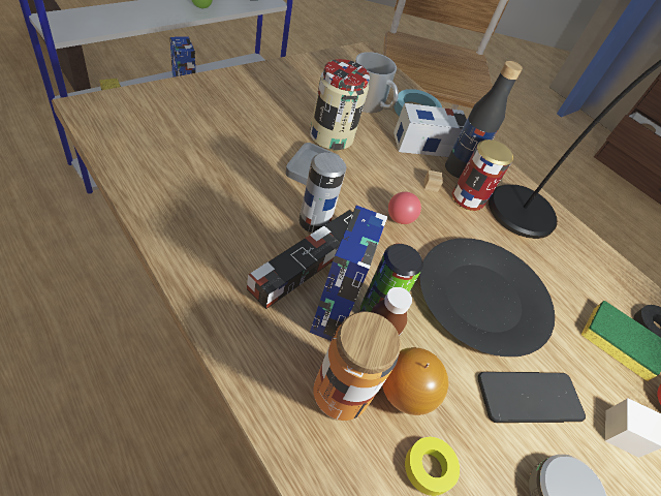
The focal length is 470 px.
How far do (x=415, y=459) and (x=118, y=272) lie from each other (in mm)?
1264

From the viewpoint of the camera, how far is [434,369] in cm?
58.0

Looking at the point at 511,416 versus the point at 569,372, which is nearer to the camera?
the point at 511,416

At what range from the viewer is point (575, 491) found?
56.1 cm

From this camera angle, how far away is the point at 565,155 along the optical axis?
80.2 centimetres

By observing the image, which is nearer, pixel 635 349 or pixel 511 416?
pixel 511 416

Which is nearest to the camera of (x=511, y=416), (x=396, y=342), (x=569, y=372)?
(x=396, y=342)

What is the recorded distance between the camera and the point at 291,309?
26.91 inches

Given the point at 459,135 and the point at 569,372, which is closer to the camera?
the point at 569,372

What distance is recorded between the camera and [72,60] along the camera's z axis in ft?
6.29

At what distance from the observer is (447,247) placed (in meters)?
0.80

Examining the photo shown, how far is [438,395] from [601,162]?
242.3 centimetres

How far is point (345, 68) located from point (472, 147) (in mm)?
278

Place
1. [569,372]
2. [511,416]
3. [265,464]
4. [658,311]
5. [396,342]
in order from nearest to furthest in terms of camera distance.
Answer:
1. [396,342]
2. [265,464]
3. [511,416]
4. [569,372]
5. [658,311]

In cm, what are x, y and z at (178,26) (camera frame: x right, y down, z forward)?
(-48.1, -69.9, 149.6)

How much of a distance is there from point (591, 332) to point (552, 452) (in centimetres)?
21.4

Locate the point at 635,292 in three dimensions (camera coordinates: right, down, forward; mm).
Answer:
(543, 80, 843)

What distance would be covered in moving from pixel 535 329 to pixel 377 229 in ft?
1.12

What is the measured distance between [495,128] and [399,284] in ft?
1.38

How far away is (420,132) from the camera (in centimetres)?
93.3

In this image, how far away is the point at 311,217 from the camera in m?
0.75

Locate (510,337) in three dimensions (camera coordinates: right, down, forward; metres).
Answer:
(0.273, 0.135, 0.717)

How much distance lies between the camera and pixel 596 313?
0.76 m
